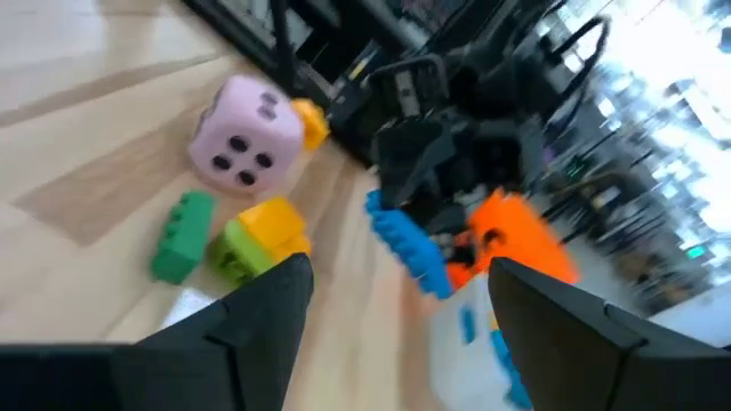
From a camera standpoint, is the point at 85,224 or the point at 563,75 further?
the point at 563,75

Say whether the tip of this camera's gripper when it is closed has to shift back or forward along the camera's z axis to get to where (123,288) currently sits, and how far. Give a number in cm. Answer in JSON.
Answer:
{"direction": "forward", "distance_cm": 11.7}

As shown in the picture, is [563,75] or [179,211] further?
[563,75]

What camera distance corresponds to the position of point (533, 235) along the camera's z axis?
56.4cm

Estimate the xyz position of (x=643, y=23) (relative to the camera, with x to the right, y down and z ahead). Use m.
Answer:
(2.745, -1.817, 3.649)

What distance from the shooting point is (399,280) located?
458 mm

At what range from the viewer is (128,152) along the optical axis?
0.294 meters

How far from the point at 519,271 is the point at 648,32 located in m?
4.844

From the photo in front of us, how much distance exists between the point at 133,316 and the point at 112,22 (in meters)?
0.329

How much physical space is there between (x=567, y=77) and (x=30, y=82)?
418 millimetres

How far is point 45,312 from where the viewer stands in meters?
0.191

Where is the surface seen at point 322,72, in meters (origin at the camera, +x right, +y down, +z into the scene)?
(-0.112, -0.348, 0.961)

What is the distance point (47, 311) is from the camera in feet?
0.632

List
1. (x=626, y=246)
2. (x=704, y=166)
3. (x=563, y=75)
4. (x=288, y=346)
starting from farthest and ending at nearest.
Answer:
(x=626, y=246)
(x=704, y=166)
(x=563, y=75)
(x=288, y=346)

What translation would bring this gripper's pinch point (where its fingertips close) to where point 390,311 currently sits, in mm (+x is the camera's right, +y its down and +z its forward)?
(16, 95, 297)

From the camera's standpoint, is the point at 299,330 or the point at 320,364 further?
the point at 320,364

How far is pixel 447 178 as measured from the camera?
1.020ft

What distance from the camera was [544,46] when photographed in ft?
1.055

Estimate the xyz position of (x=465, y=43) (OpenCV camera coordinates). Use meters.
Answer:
(0.132, -0.216, 0.491)

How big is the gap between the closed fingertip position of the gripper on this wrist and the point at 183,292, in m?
0.200

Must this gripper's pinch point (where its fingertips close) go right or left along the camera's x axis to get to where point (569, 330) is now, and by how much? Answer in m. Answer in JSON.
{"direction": "right", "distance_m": 0.028}

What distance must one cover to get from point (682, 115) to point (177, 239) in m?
5.052

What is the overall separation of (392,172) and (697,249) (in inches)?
216.32

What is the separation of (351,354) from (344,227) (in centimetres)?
16.2

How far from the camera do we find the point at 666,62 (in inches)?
146.14

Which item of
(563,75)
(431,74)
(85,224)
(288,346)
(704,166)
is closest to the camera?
(288,346)

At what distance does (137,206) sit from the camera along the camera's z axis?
0.269 m
